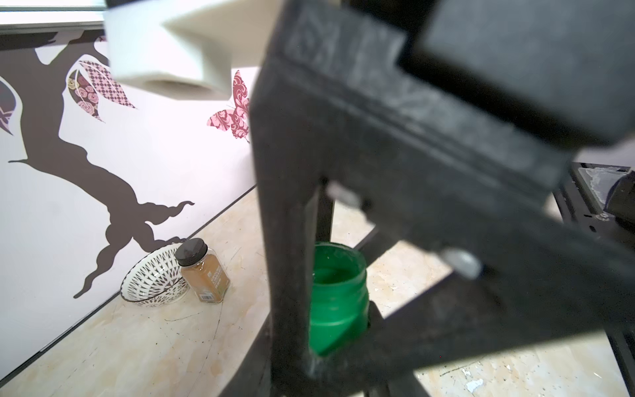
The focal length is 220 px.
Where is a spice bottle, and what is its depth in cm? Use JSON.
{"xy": [203, 273], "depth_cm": 34.3}
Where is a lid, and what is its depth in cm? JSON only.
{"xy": [192, 250], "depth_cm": 34.2}
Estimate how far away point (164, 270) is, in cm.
42.5
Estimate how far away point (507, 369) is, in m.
0.259
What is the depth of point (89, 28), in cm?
36.8
